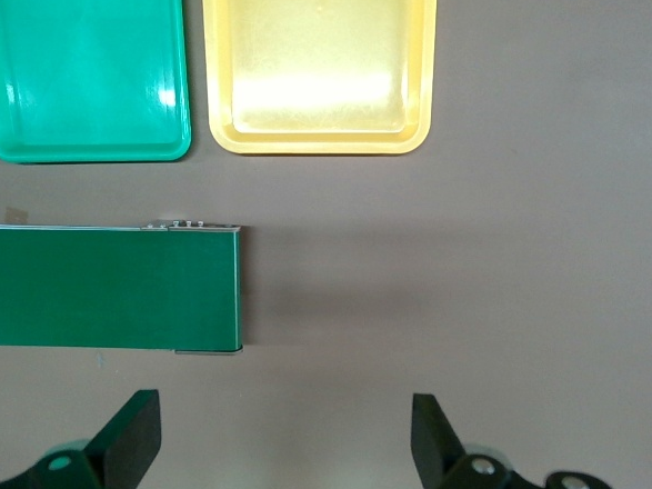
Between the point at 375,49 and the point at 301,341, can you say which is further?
the point at 301,341

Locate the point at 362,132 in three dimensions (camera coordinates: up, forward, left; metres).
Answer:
(0.140, 0.541, -0.046)

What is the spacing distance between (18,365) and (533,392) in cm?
74.1

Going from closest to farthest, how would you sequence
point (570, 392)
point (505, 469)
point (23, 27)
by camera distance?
point (505, 469) → point (23, 27) → point (570, 392)

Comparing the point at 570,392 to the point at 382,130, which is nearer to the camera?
the point at 382,130

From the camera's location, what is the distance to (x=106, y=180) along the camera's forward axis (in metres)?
0.55

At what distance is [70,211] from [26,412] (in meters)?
0.32

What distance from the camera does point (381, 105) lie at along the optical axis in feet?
1.75

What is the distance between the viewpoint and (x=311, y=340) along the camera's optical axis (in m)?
0.60

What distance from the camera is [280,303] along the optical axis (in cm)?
58.6

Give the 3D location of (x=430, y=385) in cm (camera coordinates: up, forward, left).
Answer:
(-20.1, 61.4, -14.9)

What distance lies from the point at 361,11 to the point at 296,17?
0.08 meters

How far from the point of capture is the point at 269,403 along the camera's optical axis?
61.8cm

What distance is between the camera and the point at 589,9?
51.5 cm

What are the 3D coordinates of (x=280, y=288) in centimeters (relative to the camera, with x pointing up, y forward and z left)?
(-5.9, 58.1, 6.2)

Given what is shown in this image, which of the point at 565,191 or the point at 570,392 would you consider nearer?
the point at 565,191

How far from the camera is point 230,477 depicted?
0.64 m

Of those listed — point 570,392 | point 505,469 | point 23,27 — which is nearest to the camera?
point 505,469

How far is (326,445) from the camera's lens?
0.63 metres

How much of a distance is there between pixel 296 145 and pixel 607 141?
0.39 m

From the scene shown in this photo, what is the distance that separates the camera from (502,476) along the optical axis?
0.10 metres

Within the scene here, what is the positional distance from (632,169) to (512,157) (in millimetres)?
157

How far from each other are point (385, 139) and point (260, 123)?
0.518 ft
